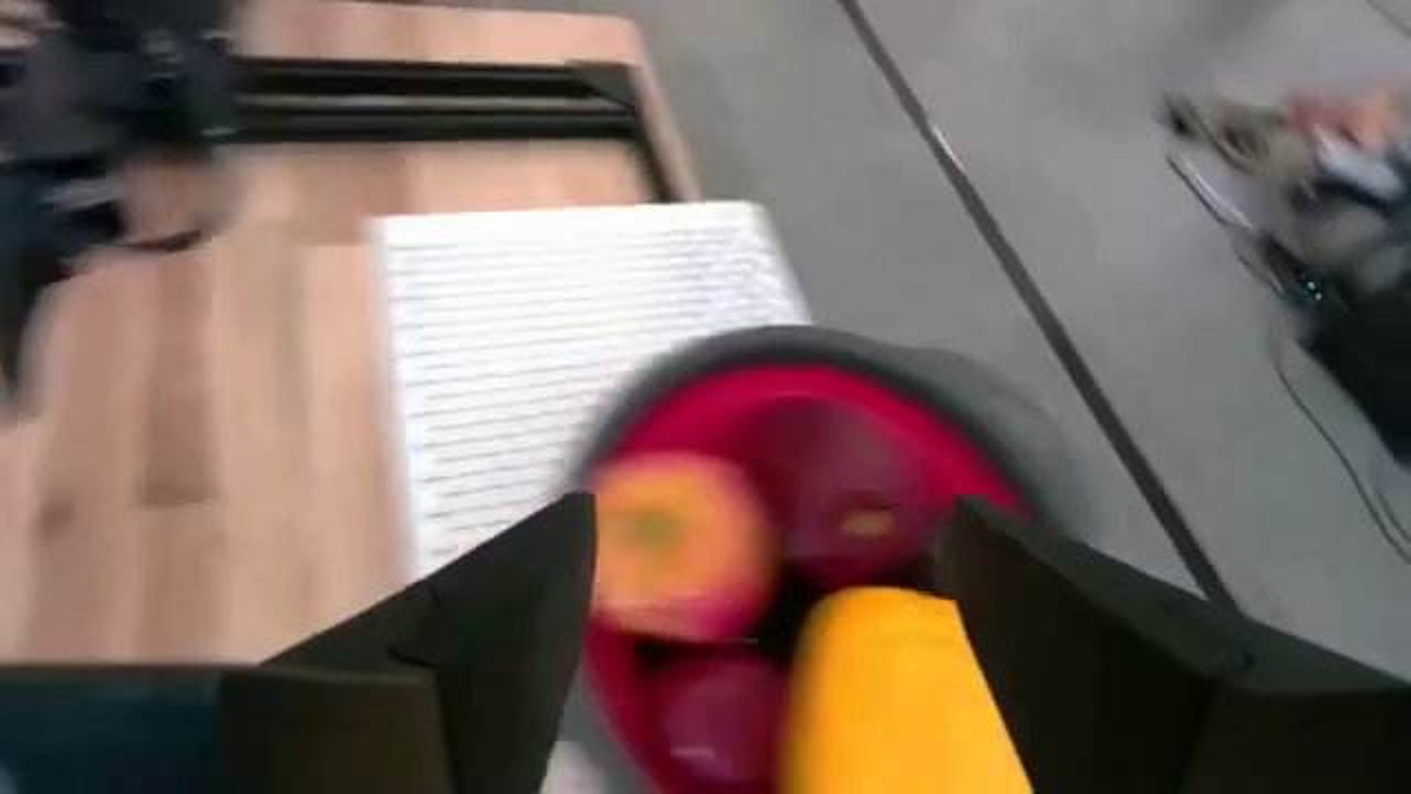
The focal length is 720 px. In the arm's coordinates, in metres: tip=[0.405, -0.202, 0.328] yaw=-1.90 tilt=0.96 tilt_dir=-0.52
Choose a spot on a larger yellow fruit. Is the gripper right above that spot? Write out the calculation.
Larger yellow fruit: at (894, 728)
Going straight down, the gripper lands at: (634, 686)
Gap right in the image ≈ 0.056 m
Gap up in the image ≈ -0.015 m
Image right, in the arm's axes = (cos(yaw), sin(yaw)) = (cos(-1.90), sin(-1.90)) = (-0.323, -0.946)
Image up, in the arm's axes = (-sin(yaw), cos(yaw)) = (0.946, -0.323)
Move = gap right × image right + gap up × image up = 0.056 × (-0.323, -0.946) + (-0.015) × (0.946, -0.323) = (-0.032, -0.048) m
Target = tip + move = (0.405, -0.202) + (-0.032, -0.048) = (0.373, -0.250) m
Distance to move = √((-0.032)² + (-0.048)²) = 0.058 m
Lined up (within 0.02 m)? 0.058 ≥ 0.02, so no
